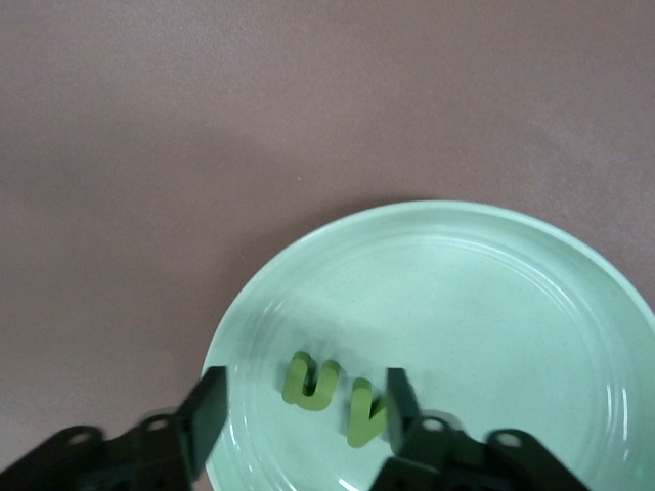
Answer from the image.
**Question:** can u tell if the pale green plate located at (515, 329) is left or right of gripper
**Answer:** Right, no doubt.

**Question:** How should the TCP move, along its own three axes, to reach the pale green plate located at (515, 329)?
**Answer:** Move 92 mm to the right, 26 mm up and 13 mm forward.

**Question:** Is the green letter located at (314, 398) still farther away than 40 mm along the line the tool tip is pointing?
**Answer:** No

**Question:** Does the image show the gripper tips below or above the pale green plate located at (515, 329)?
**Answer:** In the image, the gripper tips are below the pale green plate located at (515, 329).

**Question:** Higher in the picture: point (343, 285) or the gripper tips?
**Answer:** Point (343, 285) is higher in the picture.

